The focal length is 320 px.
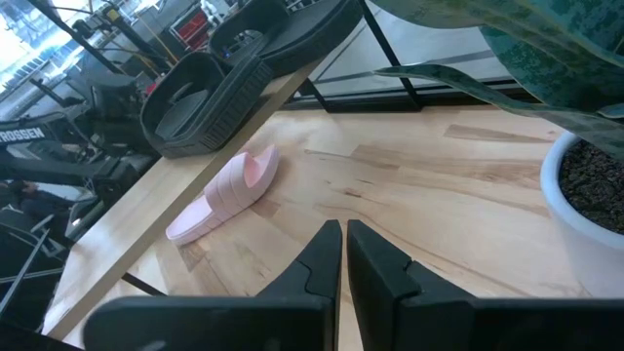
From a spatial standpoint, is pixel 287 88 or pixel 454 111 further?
pixel 454 111

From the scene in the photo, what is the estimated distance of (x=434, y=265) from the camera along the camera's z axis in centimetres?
25.0

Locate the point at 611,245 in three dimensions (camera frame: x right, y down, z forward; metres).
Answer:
(0.123, 0.028, 0.127)

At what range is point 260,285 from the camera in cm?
36.3

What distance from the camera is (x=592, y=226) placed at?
134mm

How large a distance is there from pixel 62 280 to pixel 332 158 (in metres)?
0.340

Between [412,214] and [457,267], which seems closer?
[457,267]

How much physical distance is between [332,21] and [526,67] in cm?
16.9

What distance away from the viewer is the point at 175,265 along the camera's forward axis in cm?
53.1

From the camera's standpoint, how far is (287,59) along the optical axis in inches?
11.20

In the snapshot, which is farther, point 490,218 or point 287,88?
point 287,88

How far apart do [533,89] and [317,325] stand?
15.3 centimetres

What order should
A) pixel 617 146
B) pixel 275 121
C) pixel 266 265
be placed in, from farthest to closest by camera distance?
pixel 275 121 → pixel 266 265 → pixel 617 146

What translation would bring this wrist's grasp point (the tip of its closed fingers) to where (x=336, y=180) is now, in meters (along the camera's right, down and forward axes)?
(0.022, -0.014, 0.303)

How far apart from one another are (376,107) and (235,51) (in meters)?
0.220

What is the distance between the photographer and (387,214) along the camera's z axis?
1.040 ft

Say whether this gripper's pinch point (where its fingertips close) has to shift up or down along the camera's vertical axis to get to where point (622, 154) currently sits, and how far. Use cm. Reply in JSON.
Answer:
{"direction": "up", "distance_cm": 2.8}

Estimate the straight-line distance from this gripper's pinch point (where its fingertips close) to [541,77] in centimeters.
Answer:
11.2

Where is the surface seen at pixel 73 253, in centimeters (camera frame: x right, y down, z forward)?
(-28.1, 9.0, 36.9)

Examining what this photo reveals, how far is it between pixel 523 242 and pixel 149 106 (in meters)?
0.386

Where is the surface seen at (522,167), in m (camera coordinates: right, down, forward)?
(0.176, -0.009, 0.262)

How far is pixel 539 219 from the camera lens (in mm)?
225

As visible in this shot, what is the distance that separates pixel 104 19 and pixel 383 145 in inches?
58.42

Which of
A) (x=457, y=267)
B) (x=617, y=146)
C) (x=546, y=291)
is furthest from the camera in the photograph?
(x=457, y=267)

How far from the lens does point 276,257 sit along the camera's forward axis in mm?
379

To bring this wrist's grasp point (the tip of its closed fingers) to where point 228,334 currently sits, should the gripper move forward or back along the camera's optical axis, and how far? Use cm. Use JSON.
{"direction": "back", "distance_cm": 7.3}

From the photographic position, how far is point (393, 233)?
11.68 inches
